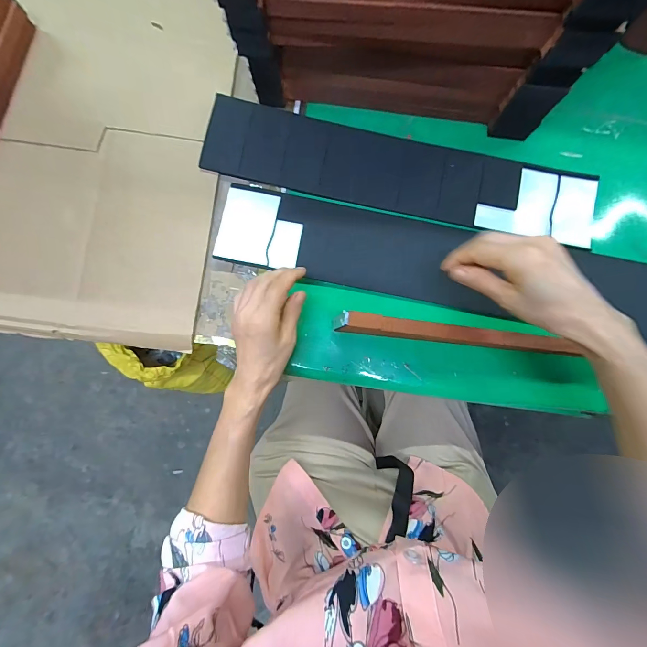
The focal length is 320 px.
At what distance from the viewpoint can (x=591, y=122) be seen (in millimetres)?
416

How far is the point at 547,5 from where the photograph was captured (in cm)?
27.1

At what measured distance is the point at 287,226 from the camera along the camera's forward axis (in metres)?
0.380

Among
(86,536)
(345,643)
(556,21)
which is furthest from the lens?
(86,536)

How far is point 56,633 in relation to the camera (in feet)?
3.173

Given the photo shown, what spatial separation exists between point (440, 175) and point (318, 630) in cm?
44.4

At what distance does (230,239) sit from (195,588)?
0.337m

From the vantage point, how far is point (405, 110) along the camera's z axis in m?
0.414

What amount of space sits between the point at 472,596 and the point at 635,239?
0.458 m

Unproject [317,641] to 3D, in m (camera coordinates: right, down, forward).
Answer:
(-0.003, 0.186, 0.185)

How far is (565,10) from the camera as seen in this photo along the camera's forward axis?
0.878ft

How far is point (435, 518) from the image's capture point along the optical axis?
39.3cm

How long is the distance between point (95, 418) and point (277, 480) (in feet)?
2.854

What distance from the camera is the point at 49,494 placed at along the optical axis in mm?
1003

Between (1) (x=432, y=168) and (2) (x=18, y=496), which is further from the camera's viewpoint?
(2) (x=18, y=496)

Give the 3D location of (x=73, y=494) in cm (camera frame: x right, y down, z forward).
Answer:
(-79.1, 54.2, 100.3)

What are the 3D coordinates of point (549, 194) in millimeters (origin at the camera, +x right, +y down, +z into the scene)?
(282, -161, 396)

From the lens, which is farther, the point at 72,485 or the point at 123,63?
the point at 72,485

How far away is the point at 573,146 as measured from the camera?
1.358ft

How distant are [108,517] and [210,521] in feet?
3.245

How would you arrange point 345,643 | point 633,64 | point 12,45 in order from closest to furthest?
point 345,643, point 12,45, point 633,64

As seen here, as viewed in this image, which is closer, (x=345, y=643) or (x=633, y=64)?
(x=345, y=643)

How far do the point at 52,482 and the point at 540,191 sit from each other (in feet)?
4.746
